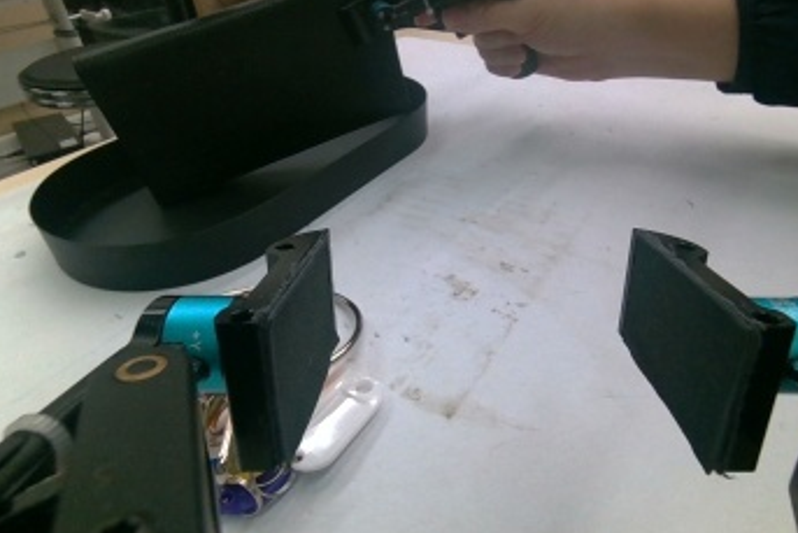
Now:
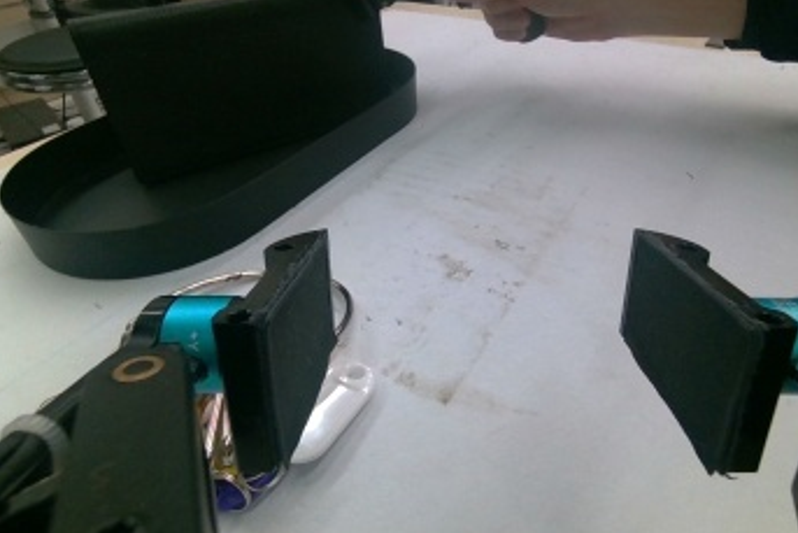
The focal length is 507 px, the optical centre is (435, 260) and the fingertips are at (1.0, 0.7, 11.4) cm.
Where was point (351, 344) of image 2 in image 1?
[359, 359]
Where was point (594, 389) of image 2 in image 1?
[593, 408]
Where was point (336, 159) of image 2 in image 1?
[348, 180]
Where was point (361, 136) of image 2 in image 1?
[373, 158]
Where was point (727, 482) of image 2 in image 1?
[722, 494]
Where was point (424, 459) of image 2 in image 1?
[428, 471]
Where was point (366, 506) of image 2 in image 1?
[371, 514]
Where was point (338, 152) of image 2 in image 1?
[350, 173]
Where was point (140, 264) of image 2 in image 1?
[159, 277]
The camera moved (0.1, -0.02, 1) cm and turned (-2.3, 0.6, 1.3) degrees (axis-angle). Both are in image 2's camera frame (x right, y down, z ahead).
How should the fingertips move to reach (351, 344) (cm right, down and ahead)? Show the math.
In image 1: (359, 359)
Lens distortion: small
With the camera's turn undone = (359, 359) rotated by (2.3, -0.6, -1.3) degrees = (356, 340)
Parallax in x = 356 - 351 = 5 px, too small to triangulate
Estimated depth ≈ 21.8 cm
Right of the camera = (x - centre x) · depth / focal length = (351 - 435) · 21.8 / 507 = -3.6 cm
Down from the camera = (y - centre y) · depth / focal length = (344 - 260) · 21.8 / 507 = 3.6 cm
From the fingertips = (right, down, depth) - fingertips = (-3.6, 3.6, 21.8) - (1.0, 0.7, 11.4) = (-4.6, 2.9, 10.4) cm
Between the fingers? no
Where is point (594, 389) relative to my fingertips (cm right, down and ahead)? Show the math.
In image 1: (593, 408)
Lens distortion: small
With the camera's turn undone = (593, 408) rotated by (2.3, -0.6, -1.3) degrees = (589, 382)
Parallax in y = 382 - 389 = -7 px, too small to triangulate
Estimated depth ≈ 19.5 cm
Right of the camera = (x - centre x) · depth / focal length = (594 - 435) · 19.5 / 507 = 6.1 cm
Down from the camera = (y - centre y) · depth / focal length = (389 - 260) · 19.5 / 507 = 5.0 cm
From the fingertips = (right, down, depth) - fingertips = (6.1, 5.0, 19.5) - (1.0, 0.7, 11.4) = (5.1, 4.3, 8.1) cm
Between the fingers? no
